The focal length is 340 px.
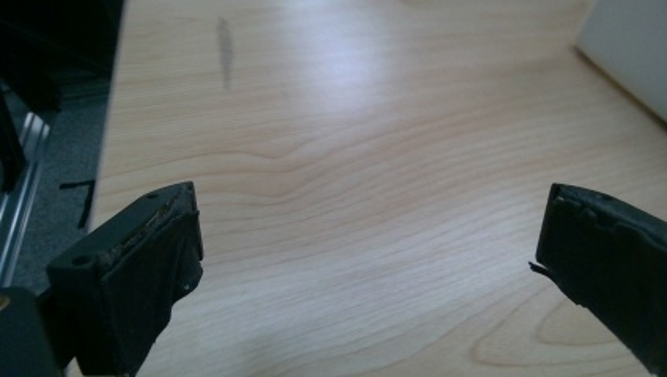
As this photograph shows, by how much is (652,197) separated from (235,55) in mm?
255

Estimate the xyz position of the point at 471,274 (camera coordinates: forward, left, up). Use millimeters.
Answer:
(144, -58, -36)

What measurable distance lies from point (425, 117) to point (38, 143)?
1.242 metres

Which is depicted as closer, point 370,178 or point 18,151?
point 370,178

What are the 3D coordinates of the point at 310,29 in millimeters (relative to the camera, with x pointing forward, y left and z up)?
(258, 17, 121)

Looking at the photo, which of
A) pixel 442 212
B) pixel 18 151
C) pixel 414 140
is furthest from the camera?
pixel 18 151

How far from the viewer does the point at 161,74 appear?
0.728 feet

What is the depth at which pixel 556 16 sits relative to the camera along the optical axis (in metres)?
0.274

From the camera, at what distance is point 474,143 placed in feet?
0.622

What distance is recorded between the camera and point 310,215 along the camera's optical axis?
160 mm

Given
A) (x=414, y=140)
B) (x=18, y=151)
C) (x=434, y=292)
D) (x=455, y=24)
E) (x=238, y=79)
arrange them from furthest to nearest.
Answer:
(x=18, y=151)
(x=455, y=24)
(x=238, y=79)
(x=414, y=140)
(x=434, y=292)

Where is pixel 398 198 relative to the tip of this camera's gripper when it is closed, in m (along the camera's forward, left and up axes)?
(0.053, -0.022, 0.003)

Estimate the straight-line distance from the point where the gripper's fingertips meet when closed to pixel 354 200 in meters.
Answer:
0.052

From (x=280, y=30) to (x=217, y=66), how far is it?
6.0 centimetres

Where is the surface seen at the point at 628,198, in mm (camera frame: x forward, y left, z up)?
(169, -147, -5)

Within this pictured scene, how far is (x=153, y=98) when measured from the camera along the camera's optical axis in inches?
8.18

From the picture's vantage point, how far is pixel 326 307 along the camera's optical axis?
0.443 feet

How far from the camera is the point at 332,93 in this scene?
21.3 cm

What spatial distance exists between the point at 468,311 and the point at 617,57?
0.203 metres

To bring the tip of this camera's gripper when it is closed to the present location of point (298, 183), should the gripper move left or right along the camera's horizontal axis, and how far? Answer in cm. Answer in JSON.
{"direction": "left", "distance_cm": 2.7}

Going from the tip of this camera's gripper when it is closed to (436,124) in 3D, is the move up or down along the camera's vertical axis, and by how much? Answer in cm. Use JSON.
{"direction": "up", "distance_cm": 4.5}

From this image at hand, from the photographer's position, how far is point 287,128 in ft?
0.637

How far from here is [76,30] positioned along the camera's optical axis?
101.3cm

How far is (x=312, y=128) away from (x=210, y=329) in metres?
0.115

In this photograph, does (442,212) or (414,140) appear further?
(414,140)

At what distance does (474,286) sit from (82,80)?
4.733ft
